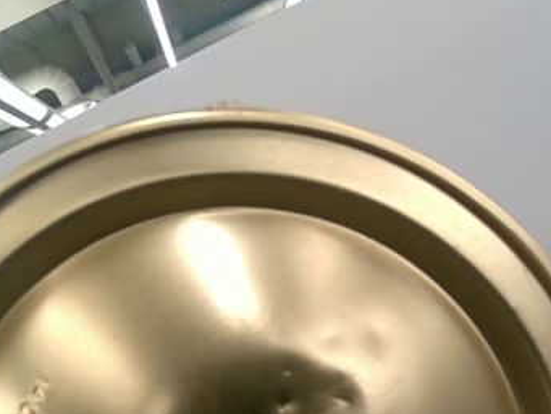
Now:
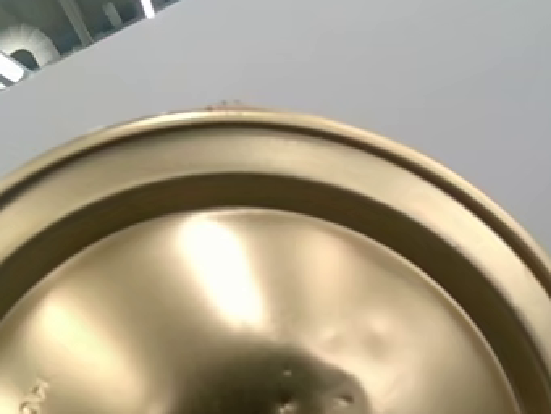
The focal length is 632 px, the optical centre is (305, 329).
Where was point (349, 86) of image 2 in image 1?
[366, 125]
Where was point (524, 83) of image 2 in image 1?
[538, 120]
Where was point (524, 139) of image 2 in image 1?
[540, 175]
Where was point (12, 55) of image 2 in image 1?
[35, 95]
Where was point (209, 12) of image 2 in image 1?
[230, 56]
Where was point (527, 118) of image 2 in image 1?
[542, 154]
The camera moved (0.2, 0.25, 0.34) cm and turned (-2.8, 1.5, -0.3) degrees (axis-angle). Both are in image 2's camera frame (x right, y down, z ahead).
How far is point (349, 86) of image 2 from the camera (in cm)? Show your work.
In image 1: (366, 125)
Lens distortion: small
Without the rotation = (366, 125) rotated by (2.8, -1.5, 0.3) degrees = (351, 91)
Shift in y = 91 - 86 = 5 px, too small to triangulate
Depth ≈ 38.8 cm
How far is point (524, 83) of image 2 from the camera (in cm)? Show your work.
In image 1: (538, 120)
Lens distortion: small
Without the rotation = (538, 120) rotated by (2.8, -1.5, 0.3) degrees = (524, 88)
Shift in y = 88 - 83 = 5 px, too small to triangulate
Depth ≈ 40.4 cm
